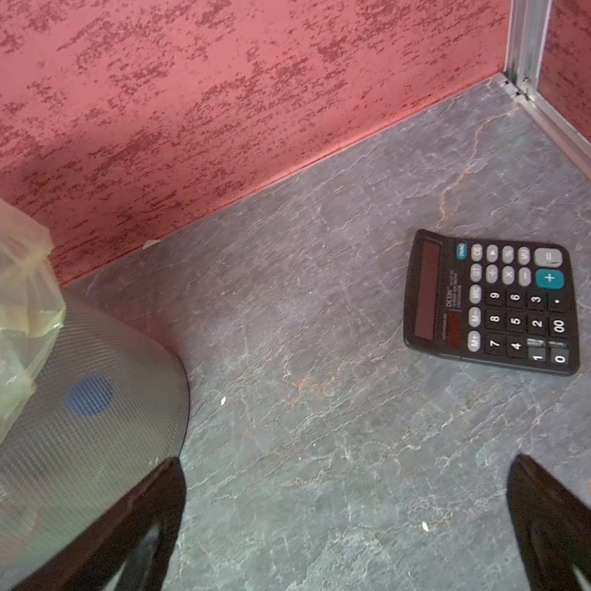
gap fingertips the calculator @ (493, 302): 0.253 metres
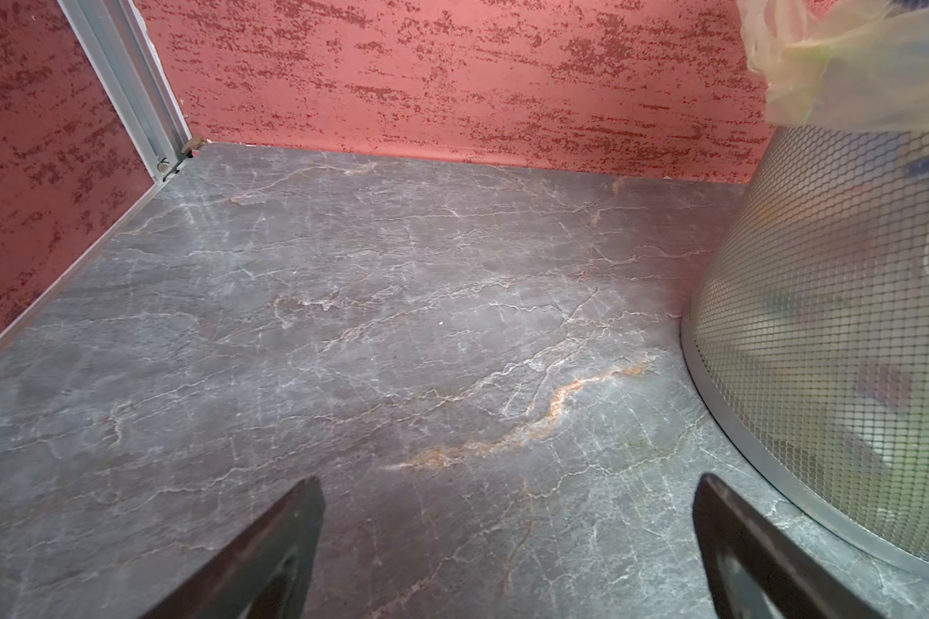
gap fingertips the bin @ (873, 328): 0.165 metres
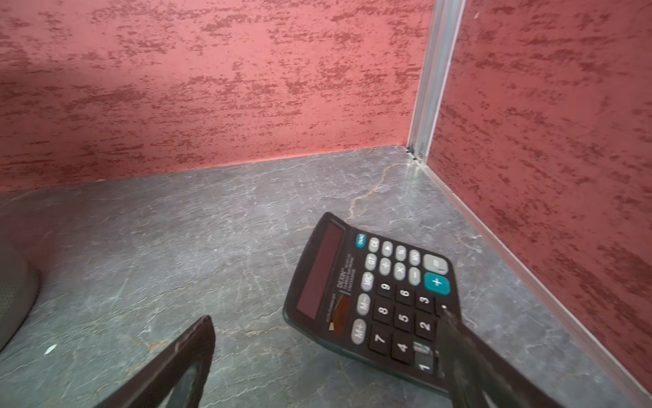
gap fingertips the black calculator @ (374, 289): 0.125 metres
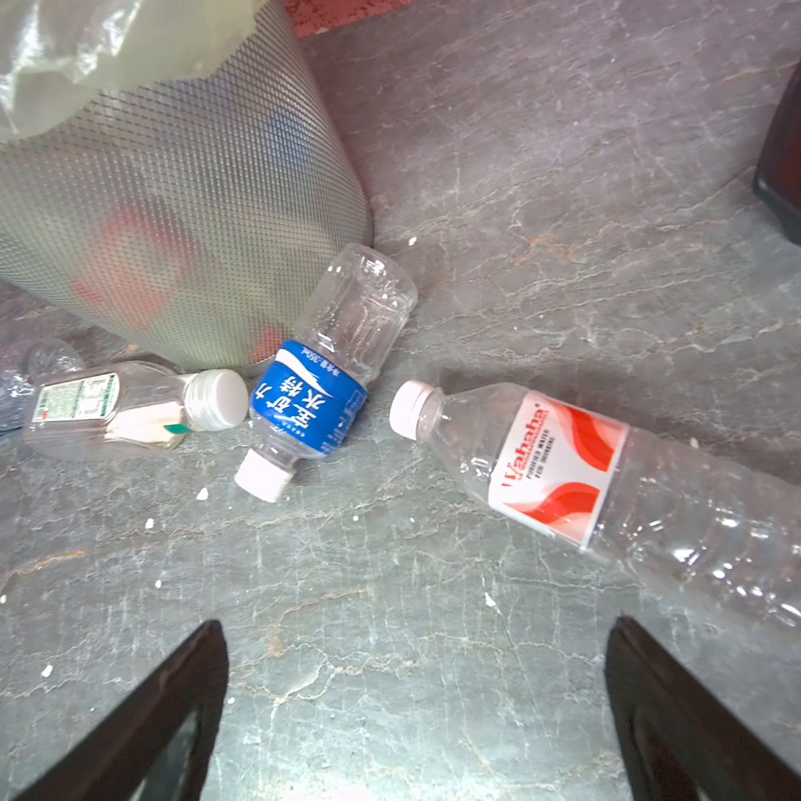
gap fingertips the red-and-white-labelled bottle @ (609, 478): 0.136 metres
